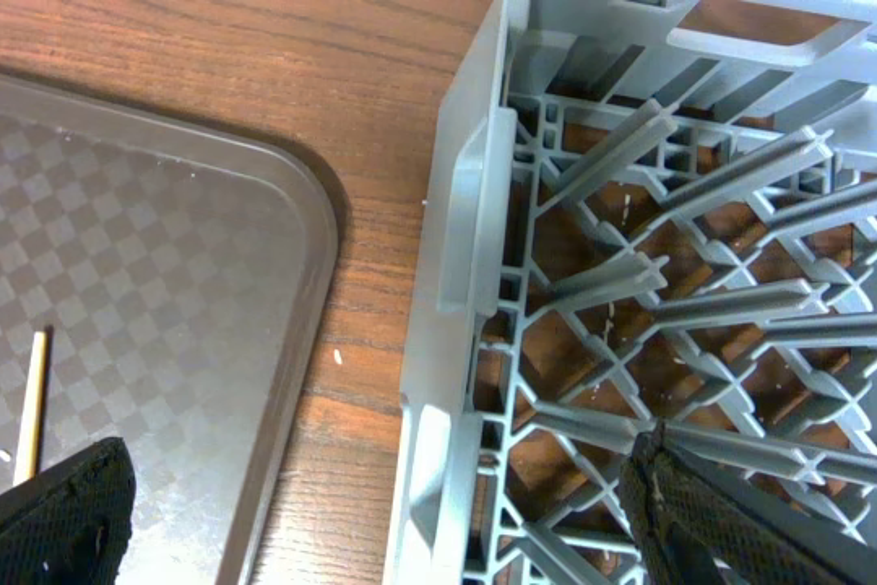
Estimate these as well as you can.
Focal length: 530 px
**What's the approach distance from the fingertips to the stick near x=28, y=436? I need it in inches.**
4.5

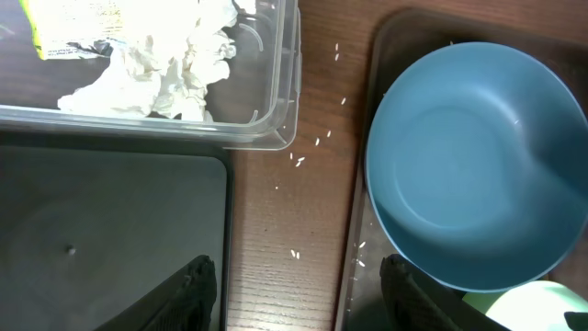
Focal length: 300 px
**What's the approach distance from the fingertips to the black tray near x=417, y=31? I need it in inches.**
9.7

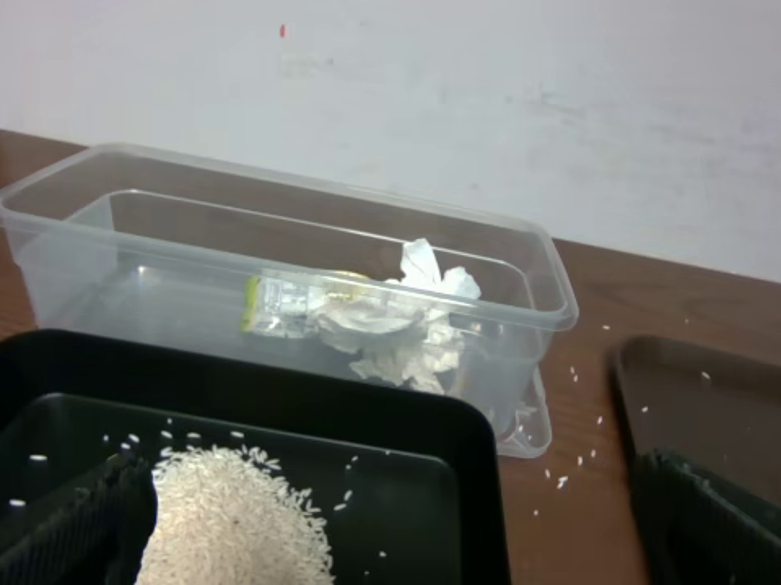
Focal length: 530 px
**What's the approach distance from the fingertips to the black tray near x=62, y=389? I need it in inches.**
6.9

